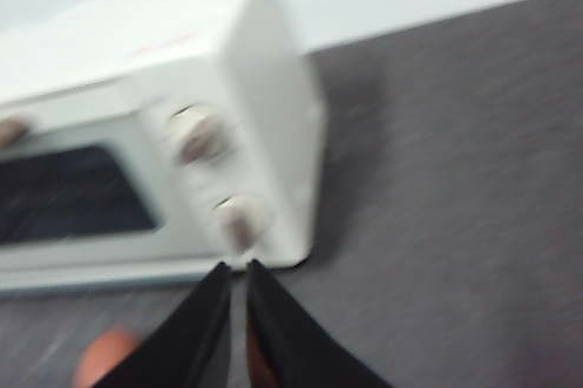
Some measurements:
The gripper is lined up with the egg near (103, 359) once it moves 9.0 cm left and 19.0 cm down.
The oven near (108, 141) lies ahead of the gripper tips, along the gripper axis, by 23.0 cm.
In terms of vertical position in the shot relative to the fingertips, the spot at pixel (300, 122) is further up.
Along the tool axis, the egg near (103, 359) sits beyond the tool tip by 17.9 cm.
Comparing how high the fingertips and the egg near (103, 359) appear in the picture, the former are higher.
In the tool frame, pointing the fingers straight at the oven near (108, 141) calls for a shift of 8.6 cm left and 5.1 cm down.
